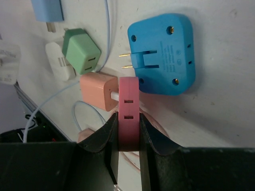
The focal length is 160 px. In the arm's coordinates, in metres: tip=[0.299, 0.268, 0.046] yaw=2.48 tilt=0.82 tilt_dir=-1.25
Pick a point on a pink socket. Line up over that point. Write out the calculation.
Pink socket: at (129, 100)
Where the gripper would land: (151, 103)
Offset right in the image ≈ 0.006 m (measured parallel to the ground, though from here the point appears left of the landing spot)
Offset up in the image ≈ 0.022 m
Image right, in the arm's axes = (cos(yaw), sin(yaw)) = (cos(2.48), sin(2.48)) = (-0.789, 0.614)
Image up, in the arm's axes = (-sin(yaw), cos(yaw)) = (-0.614, -0.789)
Move = offset right × image right + offset up × image up = 0.006 × (-0.789, 0.614) + 0.022 × (-0.614, -0.789) = (-0.018, -0.014) m
Goal = tip + move = (0.299, 0.268) + (-0.018, -0.014) = (0.281, 0.254) m
Distance to move = √((-0.018)² + (-0.014)²) = 0.023 m
Lined up to begin with (within 0.02 m)? 0.023 ≥ 0.02, so no
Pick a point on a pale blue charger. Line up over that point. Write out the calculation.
Pale blue charger: at (47, 8)
Where the gripper would land: (151, 103)
Offset right in the image ≈ -0.155 m
Offset up in the image ≈ 0.097 m
Image right, in the arm's axes = (cos(yaw), sin(yaw)) = (cos(2.48), sin(2.48)) = (-0.789, 0.614)
Image up, in the arm's axes = (-sin(yaw), cos(yaw)) = (-0.614, -0.789)
Move = offset right × image right + offset up × image up = -0.155 × (-0.789, 0.614) + 0.097 × (-0.614, -0.789) = (0.063, -0.172) m
Goal = tip + move = (0.299, 0.268) + (0.063, -0.172) = (0.362, 0.096) m
Distance to move = √(0.063² + (-0.172)²) = 0.183 m
Lined up to begin with (within 0.02 m)? 0.183 ≥ 0.02, so no
